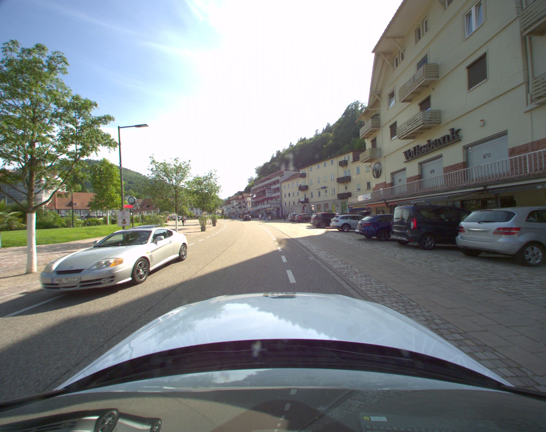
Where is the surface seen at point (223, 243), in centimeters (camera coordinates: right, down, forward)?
(-308, 164, 1181)

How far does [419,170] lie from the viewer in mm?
17366

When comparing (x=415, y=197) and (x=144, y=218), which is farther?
(x=415, y=197)

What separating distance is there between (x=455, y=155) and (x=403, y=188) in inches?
143

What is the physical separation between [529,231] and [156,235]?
10713 millimetres

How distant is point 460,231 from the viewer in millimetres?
6656

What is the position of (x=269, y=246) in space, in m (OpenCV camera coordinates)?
(-0.36, 1.58, 10.50)

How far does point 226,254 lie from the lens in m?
8.32

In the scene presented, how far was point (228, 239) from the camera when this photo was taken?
1409 cm

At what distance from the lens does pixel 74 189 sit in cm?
745

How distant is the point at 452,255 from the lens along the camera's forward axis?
6.95 meters

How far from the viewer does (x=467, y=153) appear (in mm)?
13310

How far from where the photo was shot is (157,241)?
596 cm

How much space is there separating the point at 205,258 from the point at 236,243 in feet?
13.5

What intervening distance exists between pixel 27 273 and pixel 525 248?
14.4 meters

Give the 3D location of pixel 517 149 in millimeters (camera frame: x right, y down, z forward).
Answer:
(12260, -3270, 10400)

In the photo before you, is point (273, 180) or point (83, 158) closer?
point (83, 158)

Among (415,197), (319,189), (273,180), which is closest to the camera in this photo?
(415,197)

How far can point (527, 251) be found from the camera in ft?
17.3

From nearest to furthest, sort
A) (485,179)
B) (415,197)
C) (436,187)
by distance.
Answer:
(485,179)
(436,187)
(415,197)

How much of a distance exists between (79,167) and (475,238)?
13.5 meters

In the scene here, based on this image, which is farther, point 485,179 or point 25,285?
point 485,179

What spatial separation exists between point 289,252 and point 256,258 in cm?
170
